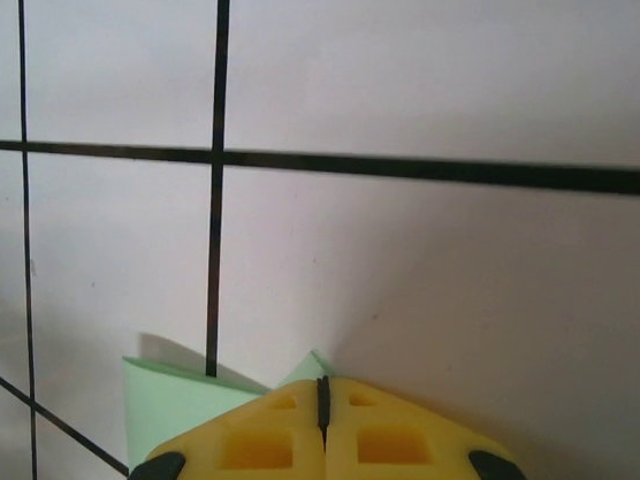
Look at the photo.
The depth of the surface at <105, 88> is 13.0 cm.
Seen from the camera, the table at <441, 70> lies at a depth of 7.6 cm.
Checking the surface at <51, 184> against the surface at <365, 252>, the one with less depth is the surface at <365, 252>.
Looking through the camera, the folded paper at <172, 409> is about 12.6 cm away.
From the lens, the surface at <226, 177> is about 10.7 cm away.
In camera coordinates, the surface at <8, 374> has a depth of 18.7 cm.
